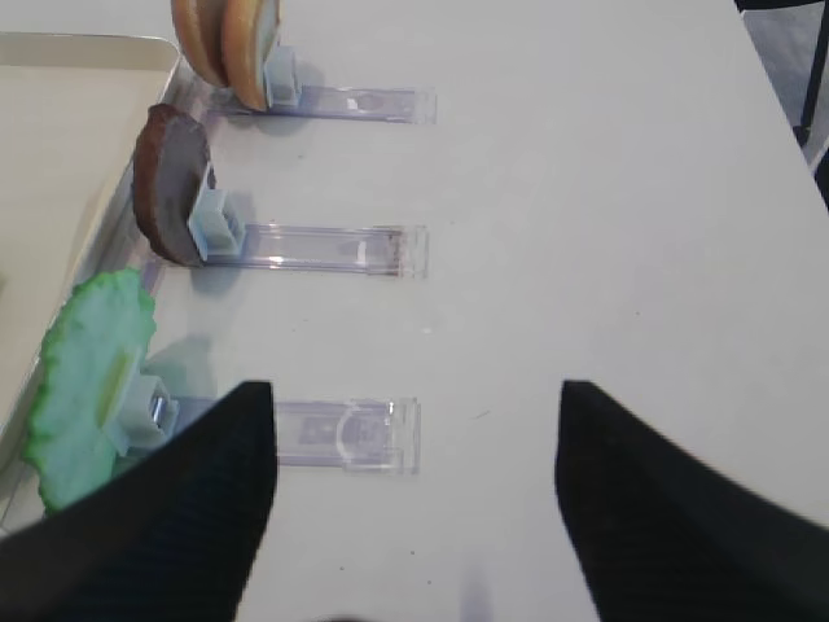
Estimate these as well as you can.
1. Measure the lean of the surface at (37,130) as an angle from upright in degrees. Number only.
89
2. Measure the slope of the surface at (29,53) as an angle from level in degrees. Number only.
71
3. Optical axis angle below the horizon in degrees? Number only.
55
